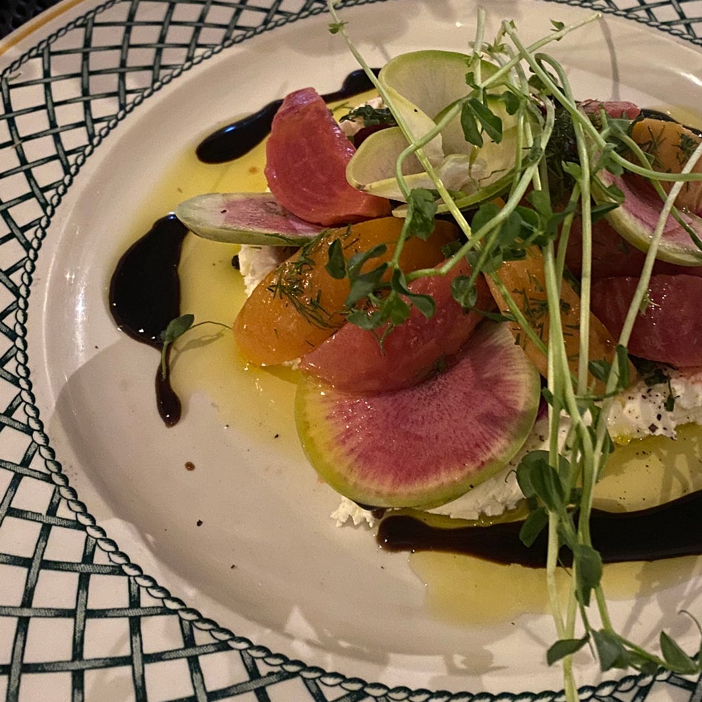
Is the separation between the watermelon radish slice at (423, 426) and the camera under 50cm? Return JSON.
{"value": true}
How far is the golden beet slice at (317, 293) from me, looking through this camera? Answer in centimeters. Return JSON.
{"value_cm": 25.1}
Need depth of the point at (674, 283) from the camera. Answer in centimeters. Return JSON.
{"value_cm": 24.5}
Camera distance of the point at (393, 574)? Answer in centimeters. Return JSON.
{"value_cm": 22.7}
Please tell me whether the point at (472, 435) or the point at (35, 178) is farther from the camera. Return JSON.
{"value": "point at (35, 178)"}
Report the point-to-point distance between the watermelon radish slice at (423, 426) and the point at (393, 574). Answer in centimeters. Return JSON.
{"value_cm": 3.1}
